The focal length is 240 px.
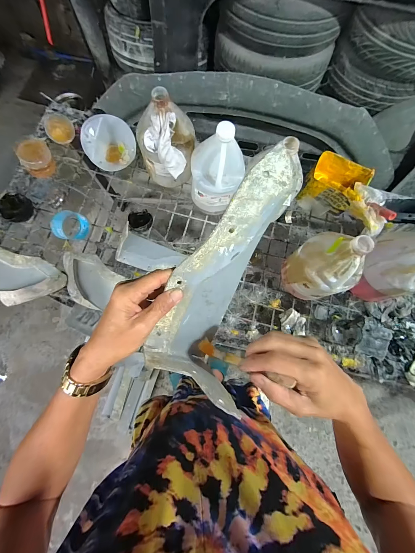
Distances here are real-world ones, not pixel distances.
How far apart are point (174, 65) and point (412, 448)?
2.470 metres

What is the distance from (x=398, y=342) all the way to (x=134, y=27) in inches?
76.88

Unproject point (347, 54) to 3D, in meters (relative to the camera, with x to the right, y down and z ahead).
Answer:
(0.772, -1.231, 1.318)

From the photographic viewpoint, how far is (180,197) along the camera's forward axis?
0.817 metres

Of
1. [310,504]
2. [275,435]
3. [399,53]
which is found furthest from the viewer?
[399,53]

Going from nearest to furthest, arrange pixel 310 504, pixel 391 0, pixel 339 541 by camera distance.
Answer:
pixel 339 541, pixel 310 504, pixel 391 0

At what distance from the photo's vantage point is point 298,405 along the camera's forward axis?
243mm

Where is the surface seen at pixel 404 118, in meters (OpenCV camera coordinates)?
(1.108, -0.888, 1.338)

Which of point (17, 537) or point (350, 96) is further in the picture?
point (350, 96)

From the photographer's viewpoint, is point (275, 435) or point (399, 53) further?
point (399, 53)

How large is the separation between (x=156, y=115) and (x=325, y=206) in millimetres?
579

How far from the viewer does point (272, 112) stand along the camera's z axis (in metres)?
1.214

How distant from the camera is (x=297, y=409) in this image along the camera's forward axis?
0.242 m

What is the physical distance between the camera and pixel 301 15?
1075 millimetres

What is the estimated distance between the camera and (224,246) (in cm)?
26.9

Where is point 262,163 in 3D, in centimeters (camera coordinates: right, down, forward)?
(5.7, -11.7, 24.5)

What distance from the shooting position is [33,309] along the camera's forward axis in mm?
1514

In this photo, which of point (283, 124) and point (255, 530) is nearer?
point (255, 530)

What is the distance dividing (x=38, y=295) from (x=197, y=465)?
62.6 centimetres

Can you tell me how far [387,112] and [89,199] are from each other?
1665mm

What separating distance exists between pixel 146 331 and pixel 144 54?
1.798 meters

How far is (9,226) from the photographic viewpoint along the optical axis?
73.1cm

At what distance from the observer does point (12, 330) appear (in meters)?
1.520
